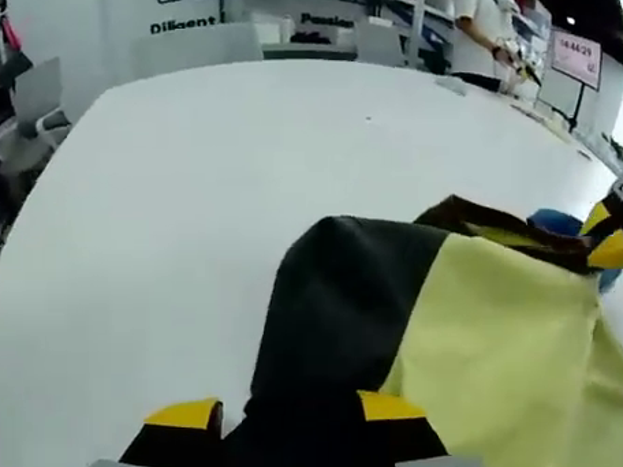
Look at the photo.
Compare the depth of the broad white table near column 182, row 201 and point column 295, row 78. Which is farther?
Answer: Probably point column 295, row 78.
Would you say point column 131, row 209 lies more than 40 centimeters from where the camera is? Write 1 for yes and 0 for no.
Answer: 0
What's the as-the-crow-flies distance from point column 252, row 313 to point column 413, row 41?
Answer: I'd say 274 centimeters.
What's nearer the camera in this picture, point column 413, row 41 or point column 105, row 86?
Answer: I'd say point column 105, row 86.
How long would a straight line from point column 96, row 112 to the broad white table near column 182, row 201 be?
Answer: Best guess: 47 centimeters.
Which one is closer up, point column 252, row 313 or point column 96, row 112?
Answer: That's point column 252, row 313.
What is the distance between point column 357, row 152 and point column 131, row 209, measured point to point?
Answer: Best guess: 24 centimeters.
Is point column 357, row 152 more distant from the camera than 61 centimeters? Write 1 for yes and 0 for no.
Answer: 0
